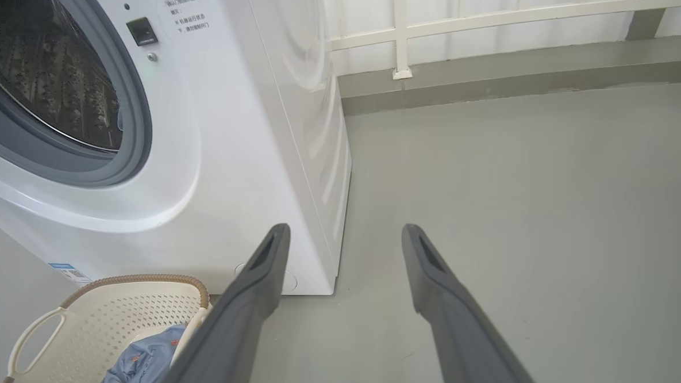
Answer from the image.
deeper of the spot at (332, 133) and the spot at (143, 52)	spot at (332, 133)
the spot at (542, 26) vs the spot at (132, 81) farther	spot at (542, 26)
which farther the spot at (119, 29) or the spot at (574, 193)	spot at (574, 193)
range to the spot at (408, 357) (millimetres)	407
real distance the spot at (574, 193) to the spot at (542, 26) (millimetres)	670
